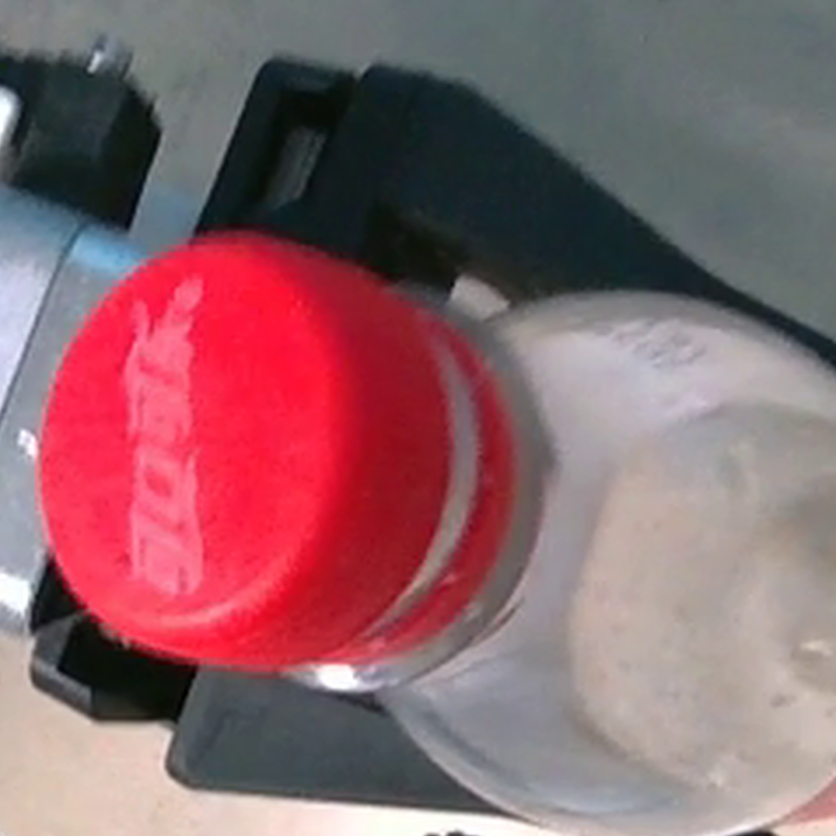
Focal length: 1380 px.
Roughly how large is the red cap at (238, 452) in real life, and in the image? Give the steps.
True size ~ 3.5 cm
Edges: (39, 447), (512, 460)
Size in pixels = sqrt((512 - 39)**2 + (460 - 447)**2) = 473 px
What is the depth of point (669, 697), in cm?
12.7
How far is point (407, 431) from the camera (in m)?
0.090
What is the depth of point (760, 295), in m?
0.324
